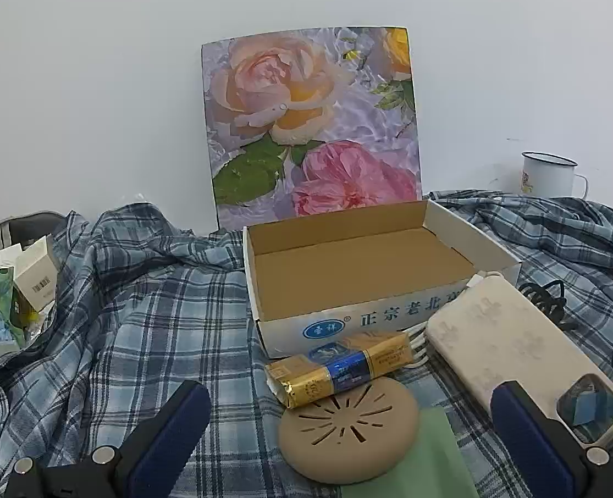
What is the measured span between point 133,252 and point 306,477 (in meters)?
0.323

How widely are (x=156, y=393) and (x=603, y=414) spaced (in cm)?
30.9

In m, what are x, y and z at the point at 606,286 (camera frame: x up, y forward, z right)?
(-0.031, 0.252, 0.318)

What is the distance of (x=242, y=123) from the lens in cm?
43.3

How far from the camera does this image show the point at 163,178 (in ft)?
1.550

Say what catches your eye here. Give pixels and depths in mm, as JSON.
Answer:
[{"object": "empty cardboard box", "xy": [352, 266], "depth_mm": 354}, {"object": "green sheet", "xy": [412, 497], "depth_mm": 124}, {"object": "white enamel mug", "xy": [550, 173], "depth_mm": 433}, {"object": "plaid cloth", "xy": [121, 354], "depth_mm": 252}, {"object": "cream phone case", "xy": [523, 354], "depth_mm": 165}, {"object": "tan round disc", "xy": [348, 434], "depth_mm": 151}]

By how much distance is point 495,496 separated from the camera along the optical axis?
0.118 metres

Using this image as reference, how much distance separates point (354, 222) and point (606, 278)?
0.314 metres

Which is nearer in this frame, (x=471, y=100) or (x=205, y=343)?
(x=205, y=343)

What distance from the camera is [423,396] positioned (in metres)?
0.194

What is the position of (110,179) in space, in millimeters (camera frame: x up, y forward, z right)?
(114, 456, -309)

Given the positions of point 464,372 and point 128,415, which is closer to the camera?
point 464,372

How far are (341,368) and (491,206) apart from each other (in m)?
0.353

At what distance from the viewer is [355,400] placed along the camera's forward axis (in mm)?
176

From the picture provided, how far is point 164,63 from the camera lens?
16.09 inches

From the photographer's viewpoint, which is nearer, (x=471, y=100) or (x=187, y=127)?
(x=187, y=127)

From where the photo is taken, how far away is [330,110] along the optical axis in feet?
1.422

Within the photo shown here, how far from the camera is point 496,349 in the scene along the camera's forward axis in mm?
176
